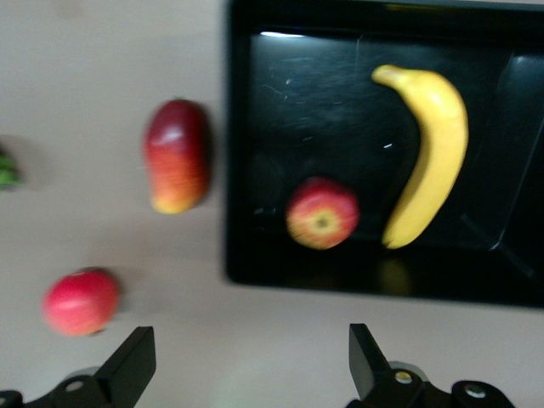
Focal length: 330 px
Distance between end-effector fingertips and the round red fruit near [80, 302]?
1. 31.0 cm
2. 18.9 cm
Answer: 1.
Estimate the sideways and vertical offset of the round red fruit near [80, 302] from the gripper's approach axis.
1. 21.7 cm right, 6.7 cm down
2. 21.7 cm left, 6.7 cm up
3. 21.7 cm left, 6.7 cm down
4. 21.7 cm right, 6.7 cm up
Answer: 3.
